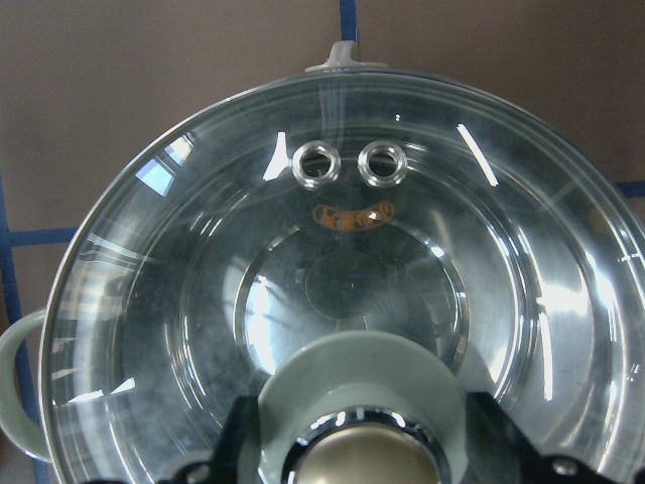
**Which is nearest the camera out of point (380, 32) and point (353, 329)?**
Point (353, 329).

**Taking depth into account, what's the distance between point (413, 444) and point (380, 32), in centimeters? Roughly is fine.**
24 cm.

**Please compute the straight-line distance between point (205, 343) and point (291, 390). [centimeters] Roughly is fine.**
11 cm.

